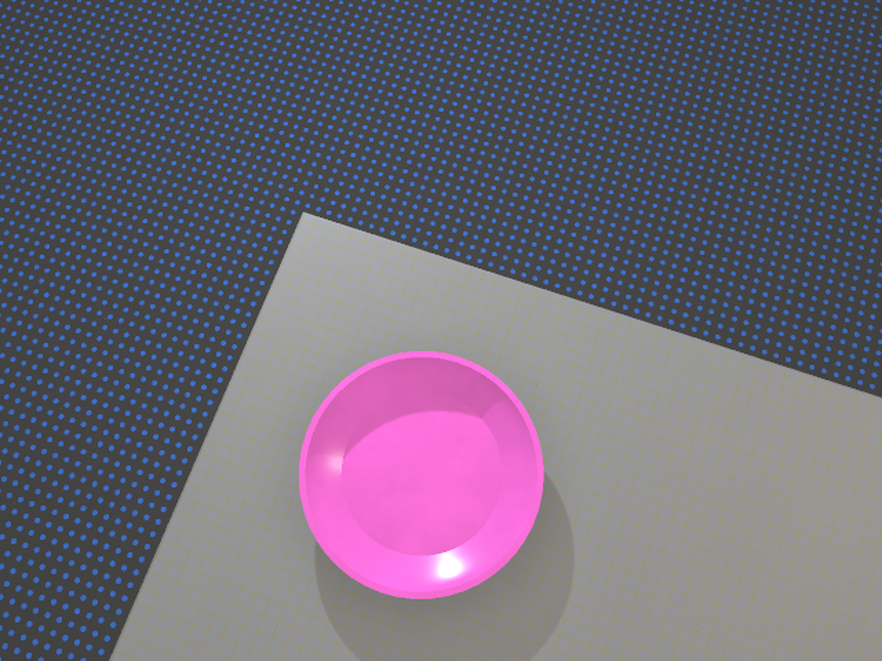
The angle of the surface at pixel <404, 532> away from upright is 90 degrees.
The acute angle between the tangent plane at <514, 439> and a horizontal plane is 36 degrees.
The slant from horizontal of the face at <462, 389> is 34 degrees.
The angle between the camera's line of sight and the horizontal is 74 degrees.
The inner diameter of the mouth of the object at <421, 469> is 15 cm.
